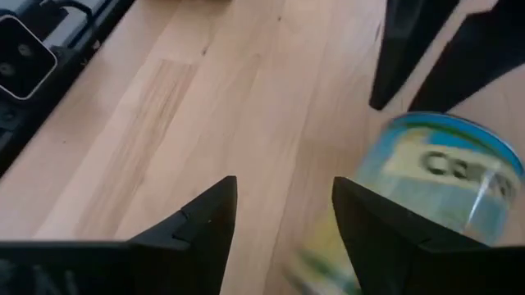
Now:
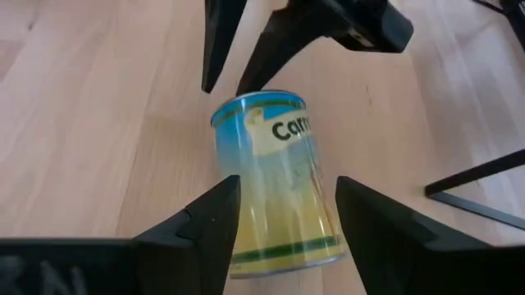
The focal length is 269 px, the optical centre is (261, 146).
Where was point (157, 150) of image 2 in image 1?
[314, 178]
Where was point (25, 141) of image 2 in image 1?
[196, 158]
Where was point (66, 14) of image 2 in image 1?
[232, 39]
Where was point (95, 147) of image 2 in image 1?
[253, 170]
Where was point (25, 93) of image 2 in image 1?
[198, 113]
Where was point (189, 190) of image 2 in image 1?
hidden
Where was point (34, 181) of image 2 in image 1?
hidden
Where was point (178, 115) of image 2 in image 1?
[335, 140]
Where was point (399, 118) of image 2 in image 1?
out of view
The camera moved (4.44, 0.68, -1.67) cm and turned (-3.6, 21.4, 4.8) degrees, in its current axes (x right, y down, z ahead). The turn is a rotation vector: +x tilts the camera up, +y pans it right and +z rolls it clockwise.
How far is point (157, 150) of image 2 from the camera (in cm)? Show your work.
Same point in image 1: (314, 178)
Lens distortion: small
With the camera's turn undone = (314, 178) rotated by (3.6, -21.4, -4.8) degrees = (214, 160)
Shift in x = 214 - 157 = 57 px
Pixels from centre = 214 - 261 = -47 px
Depth = (focal length · move right - pixels from centre · move ahead) / shift = (269 · 4.44 - (-47) · (-1.67)) / 57 = (1194.36 - 78.49) / 57 = 1115.87 / 57 = 19.6 cm
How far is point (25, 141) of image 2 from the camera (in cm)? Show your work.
Same point in image 1: (196, 158)
Lens distortion: small
With the camera's turn undone = (196, 158) rotated by (3.6, -21.4, -4.8) degrees = (74, 153)
Shift in x = 74 - 25 = 49 px
Pixels from centre = 74 - 261 = -187 px
Depth = (focal length · move right - pixels from centre · move ahead) / shift = (269 · 4.44 - (-187) · (-1.67)) / 49 = (1194.36 - 312.29) / 49 = 882.07 / 49 = 18.0 cm
